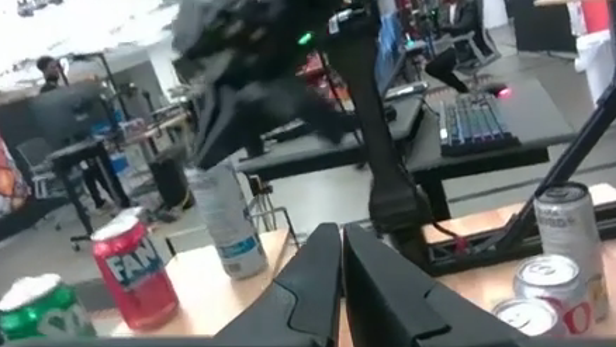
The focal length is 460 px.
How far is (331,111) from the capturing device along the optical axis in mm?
318

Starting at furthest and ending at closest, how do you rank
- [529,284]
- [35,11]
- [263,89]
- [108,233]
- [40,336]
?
[35,11], [108,233], [529,284], [40,336], [263,89]

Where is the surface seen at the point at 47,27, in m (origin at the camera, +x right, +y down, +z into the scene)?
(-2.676, -1.501, 4.555)

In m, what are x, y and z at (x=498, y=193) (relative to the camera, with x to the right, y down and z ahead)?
(1.084, 0.111, 2.610)

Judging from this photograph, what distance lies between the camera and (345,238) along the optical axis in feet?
0.319

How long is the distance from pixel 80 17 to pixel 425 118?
4.517m

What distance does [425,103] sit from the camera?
1409 mm

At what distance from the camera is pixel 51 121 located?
3914 millimetres

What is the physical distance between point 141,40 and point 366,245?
205.65 inches

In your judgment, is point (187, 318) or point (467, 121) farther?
point (467, 121)

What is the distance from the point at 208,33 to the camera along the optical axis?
31.2 centimetres

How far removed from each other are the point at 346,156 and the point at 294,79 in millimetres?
772

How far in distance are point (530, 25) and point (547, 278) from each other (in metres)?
5.139

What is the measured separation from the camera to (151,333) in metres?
0.511

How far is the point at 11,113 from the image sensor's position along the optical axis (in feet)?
14.458

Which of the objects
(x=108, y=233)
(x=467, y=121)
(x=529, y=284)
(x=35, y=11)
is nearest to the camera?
(x=529, y=284)

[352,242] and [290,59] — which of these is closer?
[352,242]

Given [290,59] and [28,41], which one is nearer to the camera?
[290,59]

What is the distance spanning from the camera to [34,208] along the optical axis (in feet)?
17.585

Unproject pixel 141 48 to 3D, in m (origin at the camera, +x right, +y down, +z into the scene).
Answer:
(-1.783, -1.339, 4.796)

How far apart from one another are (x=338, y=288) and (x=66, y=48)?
5401 mm

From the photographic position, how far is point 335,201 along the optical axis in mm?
3389

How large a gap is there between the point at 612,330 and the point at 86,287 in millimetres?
3551
